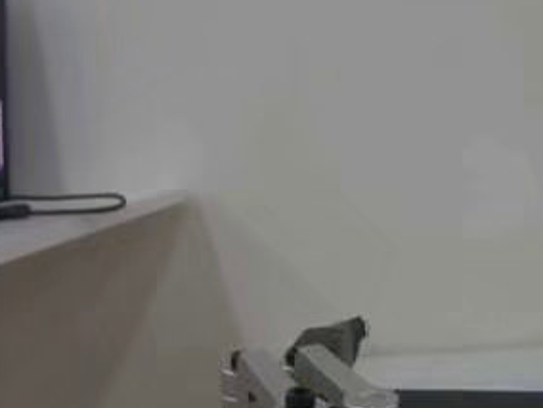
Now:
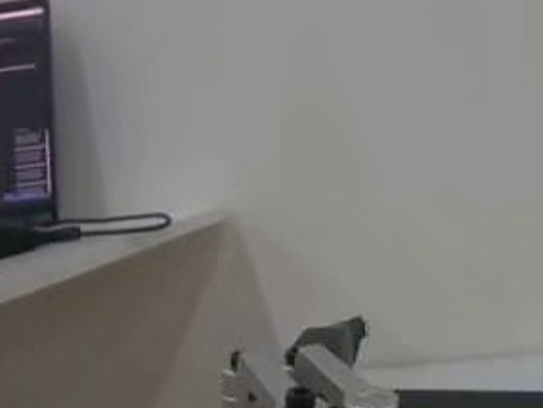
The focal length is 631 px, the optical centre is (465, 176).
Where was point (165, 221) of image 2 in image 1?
[120, 202]
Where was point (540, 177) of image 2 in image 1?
[509, 172]
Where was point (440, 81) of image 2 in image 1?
[413, 70]
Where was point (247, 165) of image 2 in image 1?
[211, 147]
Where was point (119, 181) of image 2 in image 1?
[76, 157]
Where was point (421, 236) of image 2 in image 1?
[387, 227]
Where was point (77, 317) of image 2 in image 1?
[28, 295]
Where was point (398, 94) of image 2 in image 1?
[369, 82]
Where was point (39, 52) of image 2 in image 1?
out of view
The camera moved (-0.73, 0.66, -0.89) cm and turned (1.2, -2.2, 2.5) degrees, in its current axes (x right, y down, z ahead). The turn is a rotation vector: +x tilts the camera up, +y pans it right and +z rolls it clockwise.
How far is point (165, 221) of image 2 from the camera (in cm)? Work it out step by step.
Same point in image 1: (120, 202)
Lens distortion: small
Without the rotation = (120, 202) rotated by (-1.2, 2.2, -2.5) degrees = (152, 229)
Parallax in x = 152 - 165 = -13 px
Pixels from centre = 152 - 465 = -313 px
Depth = (focal length * move right - pixels from centre * move ahead) / parallax = (631 * (-0.73) - (-313) * (-0.89)) / (-13) = (-460.63 - 278.57) / (-13) = -739.2 / (-13) = 56.9 cm
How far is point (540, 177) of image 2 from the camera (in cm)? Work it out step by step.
Same point in image 1: (509, 172)
Lens distortion: small
Without the rotation = (509, 172) rotated by (-1.2, 2.2, -2.5) degrees = (533, 183)
Parallax in x = 533 - 540 = -7 px, too small to triangulate
Estimated depth ≈ 68.5 cm
